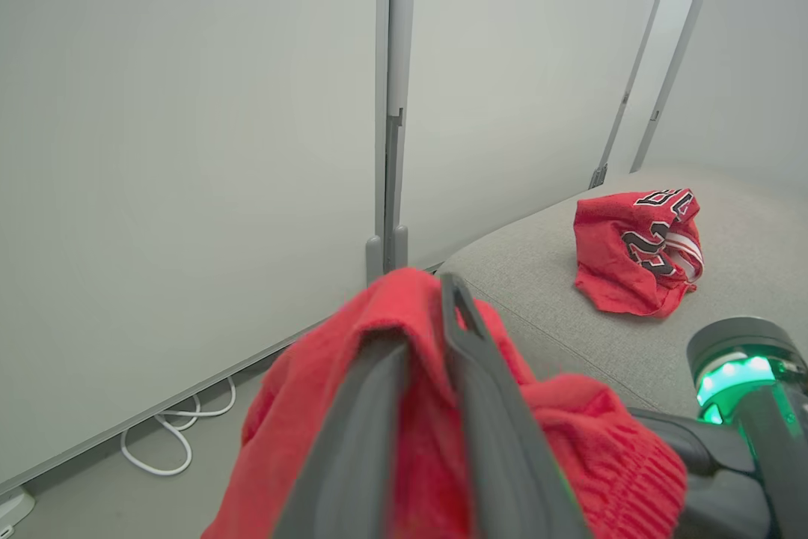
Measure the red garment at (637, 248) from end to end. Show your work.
Physical span ≈ 15.2 cm
Edges: (635, 192), (641, 315)
Apparent span = √((641 - 635)² + (315 - 192)²) = 123 px
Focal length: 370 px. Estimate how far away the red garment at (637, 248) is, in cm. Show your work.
Distance = focal length · physical span / apparent span = 370 · 15.2 / 123 = 45.7 cm
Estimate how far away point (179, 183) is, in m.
0.483
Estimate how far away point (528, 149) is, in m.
1.072
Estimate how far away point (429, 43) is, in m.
0.672
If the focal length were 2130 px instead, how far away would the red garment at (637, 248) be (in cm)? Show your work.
Distance = focal length · physical span / apparent span = 2130 · 15.2 / 123 = 263.2 cm
